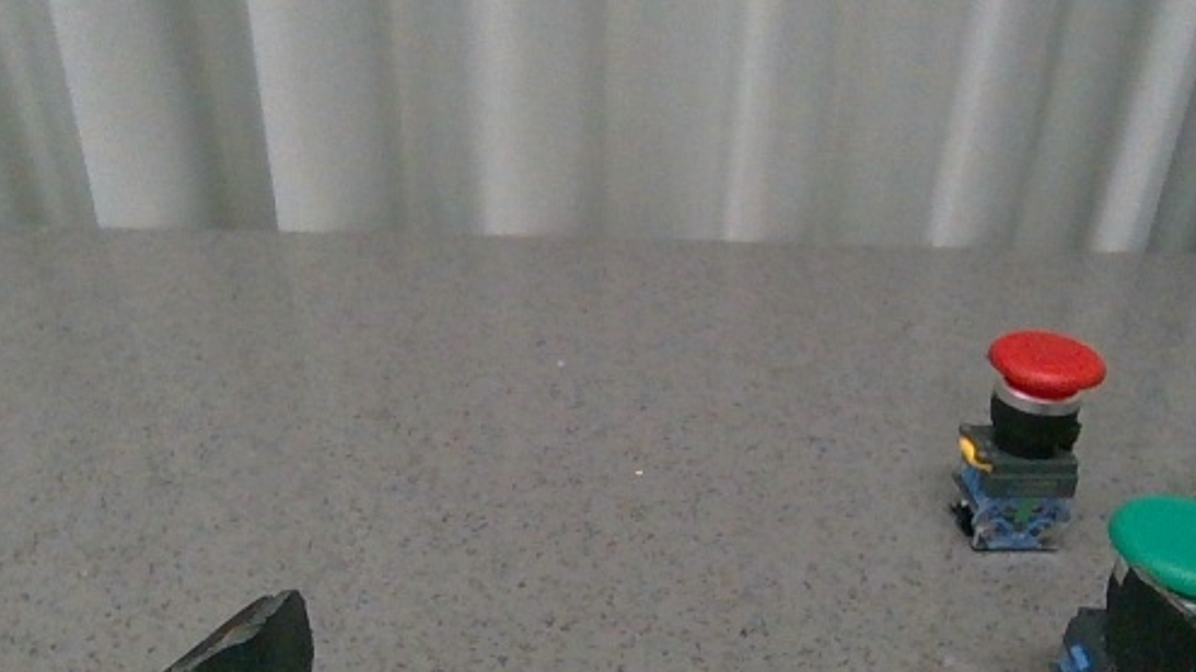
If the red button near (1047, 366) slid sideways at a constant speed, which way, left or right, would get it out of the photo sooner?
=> right
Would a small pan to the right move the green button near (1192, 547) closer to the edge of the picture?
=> no
